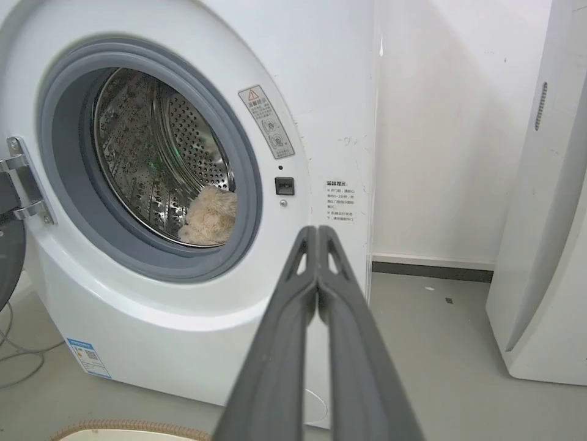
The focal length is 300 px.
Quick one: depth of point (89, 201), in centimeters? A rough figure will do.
51 cm
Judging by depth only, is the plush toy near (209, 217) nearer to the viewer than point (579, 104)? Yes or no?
no
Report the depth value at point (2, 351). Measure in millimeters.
811 mm
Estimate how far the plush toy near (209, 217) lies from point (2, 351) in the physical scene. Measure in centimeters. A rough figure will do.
76 cm
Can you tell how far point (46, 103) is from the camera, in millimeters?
403 mm
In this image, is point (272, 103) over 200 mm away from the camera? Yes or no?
yes
